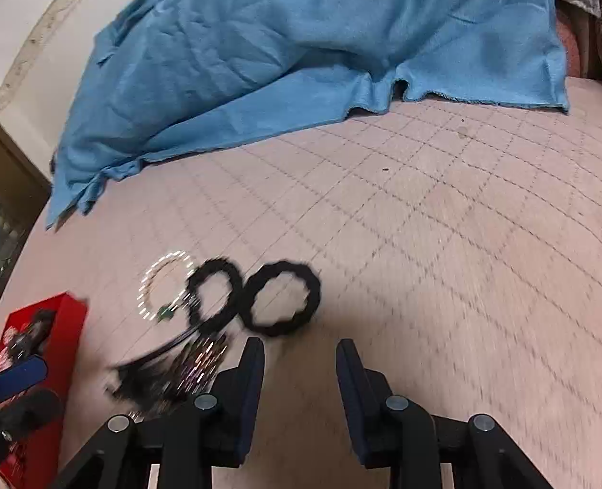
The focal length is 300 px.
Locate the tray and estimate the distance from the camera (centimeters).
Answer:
(64,327), 22.1 centimeters

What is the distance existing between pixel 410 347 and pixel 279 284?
95 mm

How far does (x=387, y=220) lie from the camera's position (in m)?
0.196

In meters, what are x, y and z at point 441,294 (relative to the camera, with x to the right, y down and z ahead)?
(0.079, 0.027, 0.151)

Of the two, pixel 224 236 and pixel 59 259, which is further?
pixel 59 259

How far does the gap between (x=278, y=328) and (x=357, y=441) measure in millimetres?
108

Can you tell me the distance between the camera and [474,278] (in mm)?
148

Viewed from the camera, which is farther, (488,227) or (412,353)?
(488,227)

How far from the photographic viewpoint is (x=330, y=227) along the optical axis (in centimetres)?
21.0

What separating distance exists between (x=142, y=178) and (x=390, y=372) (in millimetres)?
448

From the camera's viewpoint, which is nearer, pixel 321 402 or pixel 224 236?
pixel 321 402

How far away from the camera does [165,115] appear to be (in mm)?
390

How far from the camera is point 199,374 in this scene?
0.162 metres

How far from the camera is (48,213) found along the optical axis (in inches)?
18.18

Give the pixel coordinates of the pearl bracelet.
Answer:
(164, 286)

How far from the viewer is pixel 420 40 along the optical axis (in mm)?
284

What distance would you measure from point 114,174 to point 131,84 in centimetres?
17.8

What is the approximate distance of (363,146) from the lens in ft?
0.842

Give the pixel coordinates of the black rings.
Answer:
[282, 299]

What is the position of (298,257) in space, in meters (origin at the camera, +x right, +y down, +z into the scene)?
(-0.002, 0.009, 0.203)
